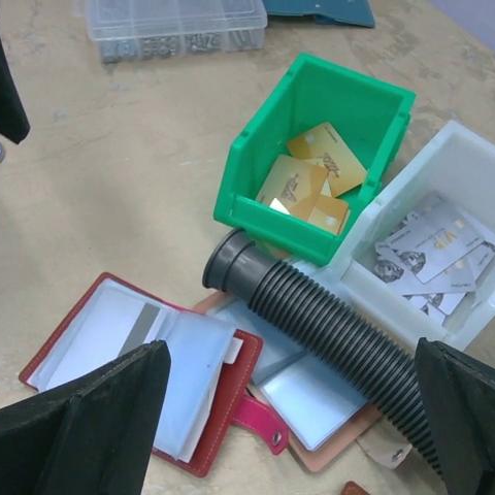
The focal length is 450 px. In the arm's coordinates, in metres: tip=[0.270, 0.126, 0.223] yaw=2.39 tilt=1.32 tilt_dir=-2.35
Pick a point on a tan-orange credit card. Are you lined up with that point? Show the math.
Tan-orange credit card: at (319, 144)
Going straight down, the gripper lands at: (268, 464)
Error right in the image: about 0.045 m
Error up in the image: about 0.302 m
Image right, in the arm's axes = (cos(yaw), sin(yaw)) = (cos(2.39), sin(2.39)) = (-0.731, 0.683)
Image up, in the arm's axes = (-sin(yaw), cos(yaw)) = (-0.683, -0.731)
Move = error right * image right + error up * image up = 0.045 * (-0.731, 0.683) + 0.302 * (-0.683, -0.731) = (-0.239, -0.190) m
Target = tip + move = (0.270, 0.126) + (-0.239, -0.190) = (0.031, -0.064) m
Length of the move = sqrt((-0.239)^2 + (-0.190)^2) = 0.305 m
Lined up (within 0.02 m)? 0.305 >= 0.02, so no
